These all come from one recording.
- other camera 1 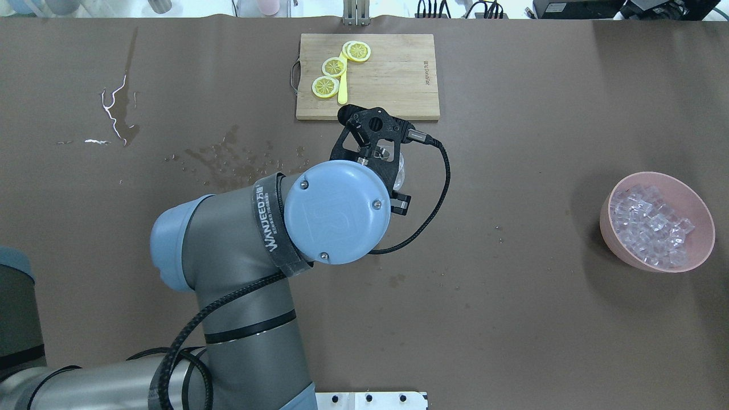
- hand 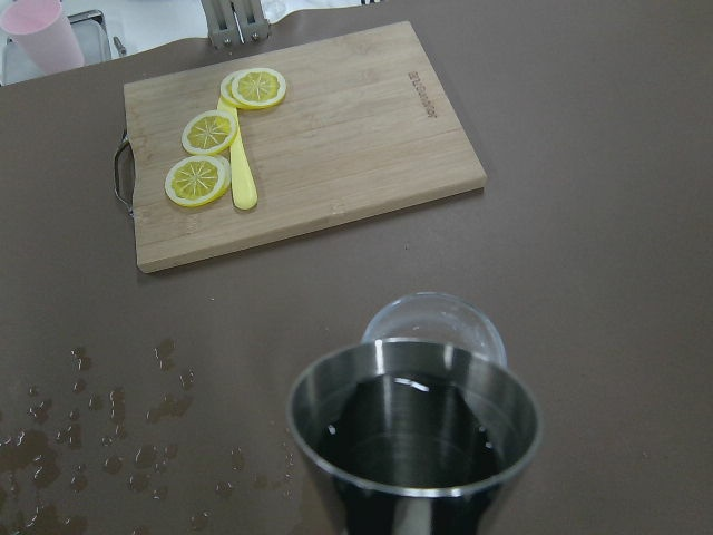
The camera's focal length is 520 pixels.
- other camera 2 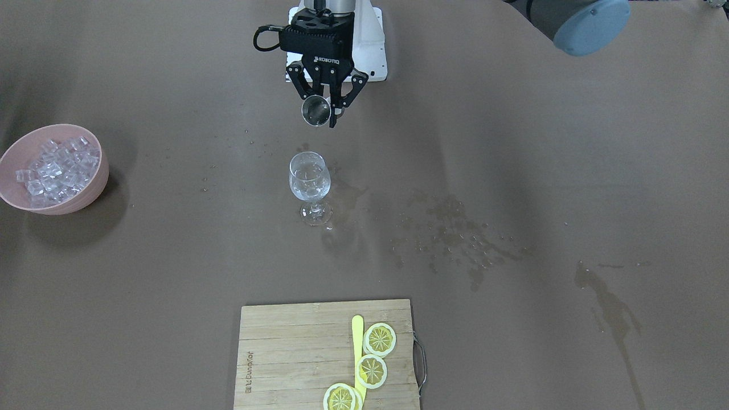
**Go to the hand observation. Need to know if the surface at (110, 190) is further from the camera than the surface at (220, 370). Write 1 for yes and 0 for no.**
1

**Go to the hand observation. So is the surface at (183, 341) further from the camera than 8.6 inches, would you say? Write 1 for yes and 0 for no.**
1

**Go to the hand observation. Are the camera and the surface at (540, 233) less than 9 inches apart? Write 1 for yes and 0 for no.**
0

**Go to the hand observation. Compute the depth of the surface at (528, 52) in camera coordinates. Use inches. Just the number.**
22.9

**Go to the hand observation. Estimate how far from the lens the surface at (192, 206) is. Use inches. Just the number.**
19.0

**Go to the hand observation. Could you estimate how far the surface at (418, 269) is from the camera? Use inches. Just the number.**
18.1

